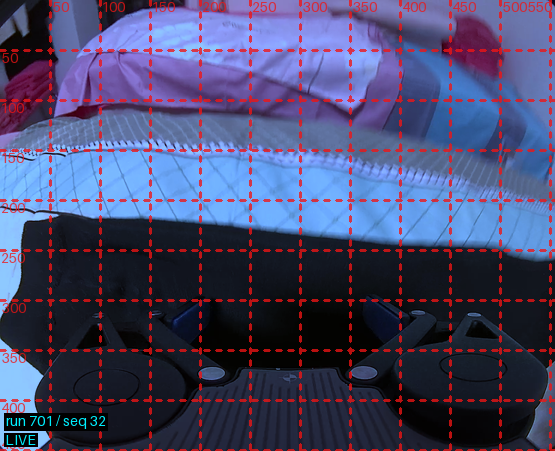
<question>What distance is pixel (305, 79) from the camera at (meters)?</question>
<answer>0.581</answer>
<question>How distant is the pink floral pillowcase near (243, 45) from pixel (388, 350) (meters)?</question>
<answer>0.723</answer>
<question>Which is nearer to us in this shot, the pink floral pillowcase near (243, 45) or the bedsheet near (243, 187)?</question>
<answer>bedsheet</answer>
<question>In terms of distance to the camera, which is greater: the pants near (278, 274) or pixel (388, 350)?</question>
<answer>pants near (278, 274)</answer>
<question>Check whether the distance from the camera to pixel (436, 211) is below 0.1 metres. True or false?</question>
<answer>False.</answer>
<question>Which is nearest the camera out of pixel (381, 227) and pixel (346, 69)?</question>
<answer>pixel (381, 227)</answer>
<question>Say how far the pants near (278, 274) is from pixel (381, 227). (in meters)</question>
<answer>0.100</answer>
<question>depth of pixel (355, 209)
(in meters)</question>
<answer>0.218</answer>
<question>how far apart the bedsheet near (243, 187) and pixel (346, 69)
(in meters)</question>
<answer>0.542</answer>
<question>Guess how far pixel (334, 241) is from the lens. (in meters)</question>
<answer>0.197</answer>
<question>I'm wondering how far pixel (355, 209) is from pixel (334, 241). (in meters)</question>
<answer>0.040</answer>
